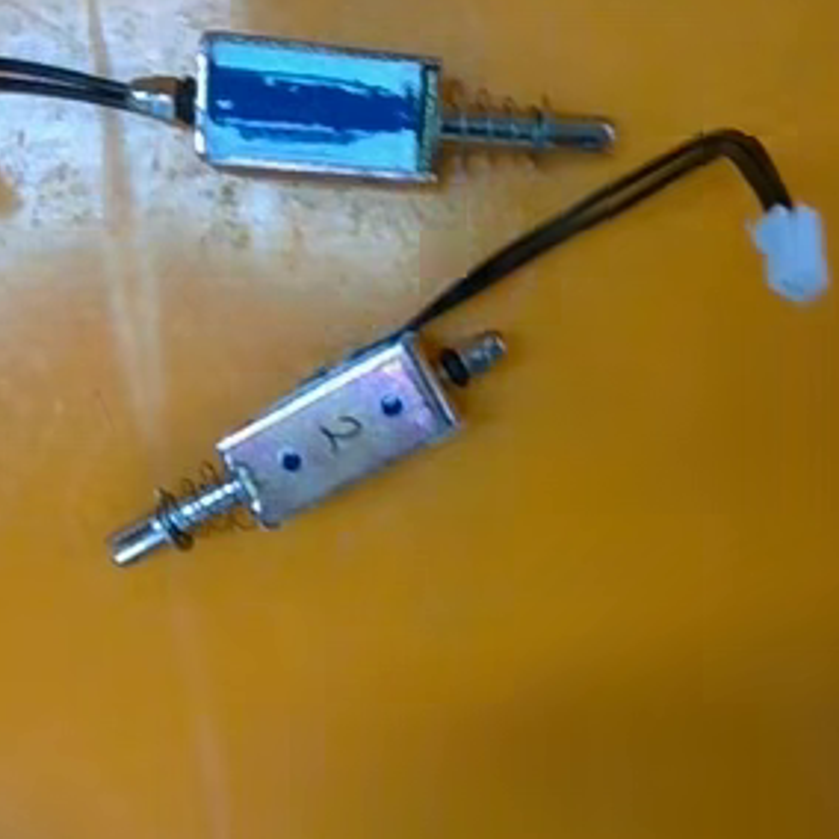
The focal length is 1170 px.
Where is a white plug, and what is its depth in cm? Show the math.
Position in the image: (793, 249)
Opposite edges: (784, 209), (796, 302)
Size in the image = √((796 − 784)² + (302 − 209)²) = 94 px
Real size ≈ 1.3 cm
Distance = focal length × real size ÷ size in the image = 1170 × 1.3 ÷ 94 = 16.2 cm
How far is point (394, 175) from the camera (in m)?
0.151
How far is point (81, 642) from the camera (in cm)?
17.5
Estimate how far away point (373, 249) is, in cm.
16.2
